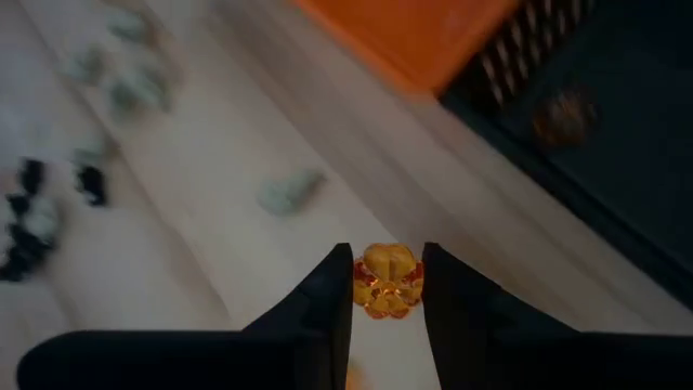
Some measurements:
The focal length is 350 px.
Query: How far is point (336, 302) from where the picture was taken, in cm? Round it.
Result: 7cm
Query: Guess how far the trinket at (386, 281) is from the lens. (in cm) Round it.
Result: 10cm
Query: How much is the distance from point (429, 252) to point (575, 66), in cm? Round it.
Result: 11cm
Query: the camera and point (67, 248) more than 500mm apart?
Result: No
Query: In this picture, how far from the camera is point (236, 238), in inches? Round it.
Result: 9in
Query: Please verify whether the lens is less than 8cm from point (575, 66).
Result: No
